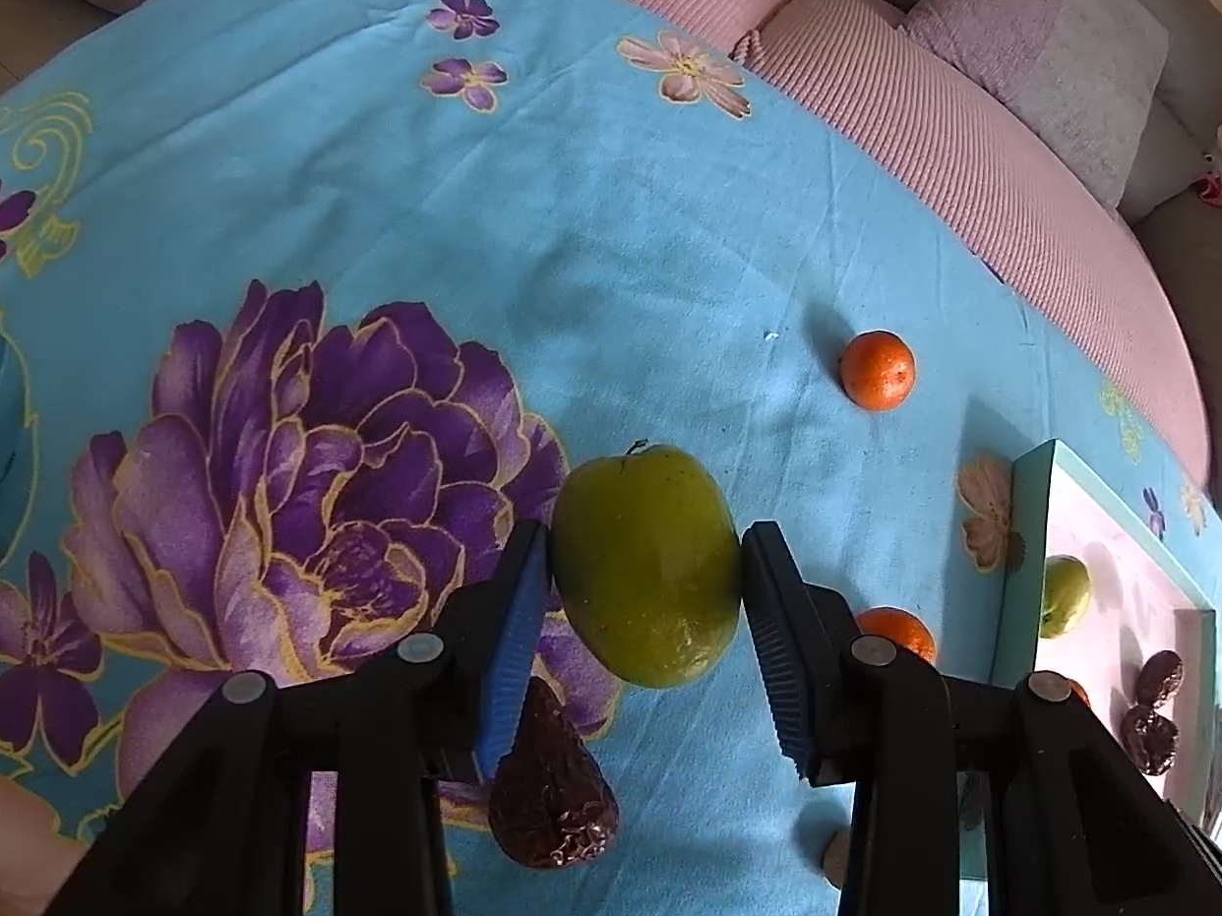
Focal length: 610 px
Prompt: Which is farther from the spot the photo was taken from, the blue flowered cloth seen at 221,354 or the green fruit seen at 647,573?
A) the blue flowered cloth B) the green fruit
Response: A

Prompt: Any idea how wide the green fruit seen at 647,573 is?
A) 3 centimetres B) 2 centimetres
Response: A

Prompt: Distance between the blue flowered cloth seen at 221,354 and the green fruit seen at 647,573 please
A) 31 centimetres B) 3 centimetres C) 7 centimetres D) 15 centimetres
Response: D

